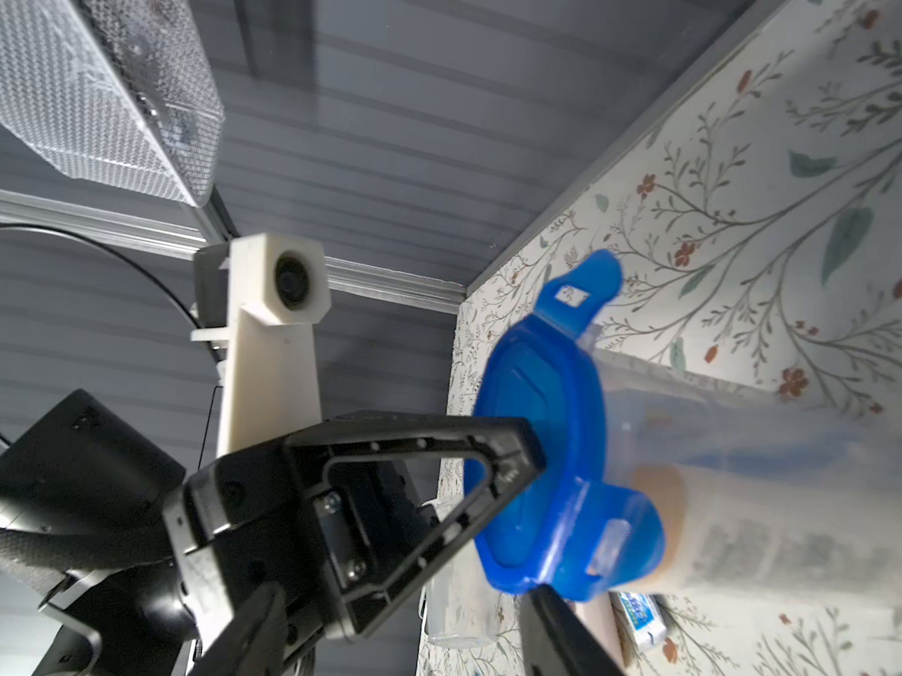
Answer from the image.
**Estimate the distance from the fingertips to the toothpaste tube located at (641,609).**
Around 0.229 metres.

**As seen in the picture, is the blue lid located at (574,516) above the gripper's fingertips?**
Yes.

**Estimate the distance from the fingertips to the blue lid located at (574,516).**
Around 0.047 metres.

